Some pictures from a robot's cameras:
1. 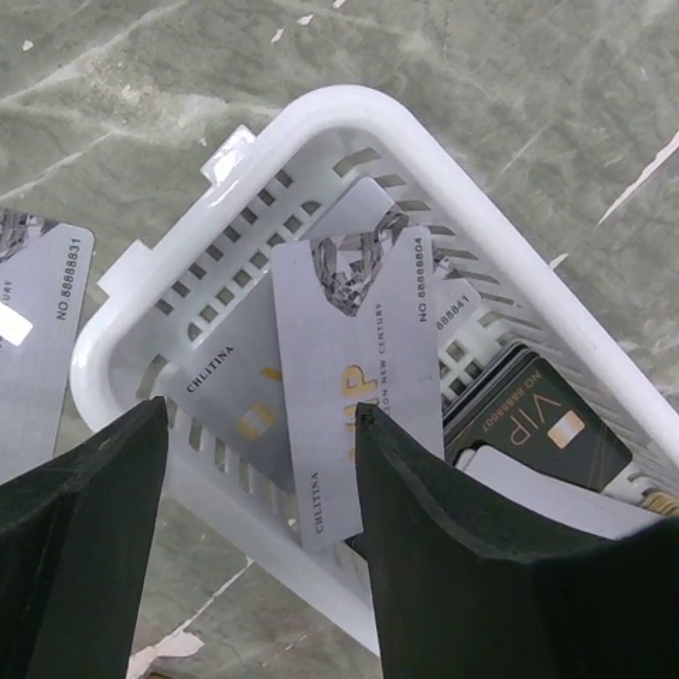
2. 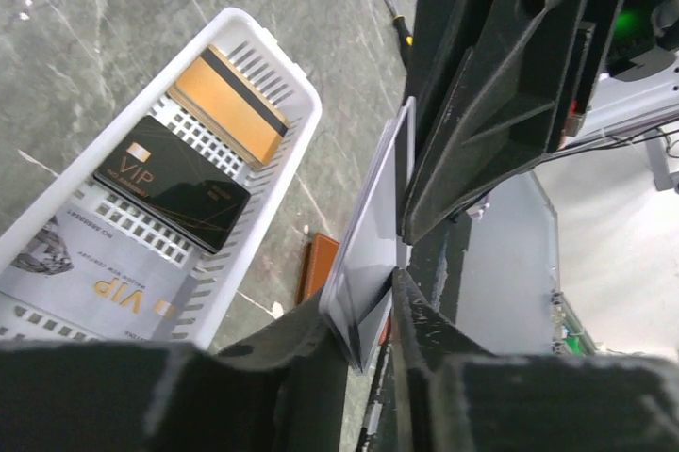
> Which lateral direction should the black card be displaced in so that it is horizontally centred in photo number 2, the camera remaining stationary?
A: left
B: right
B
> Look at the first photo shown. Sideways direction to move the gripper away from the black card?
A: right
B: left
B
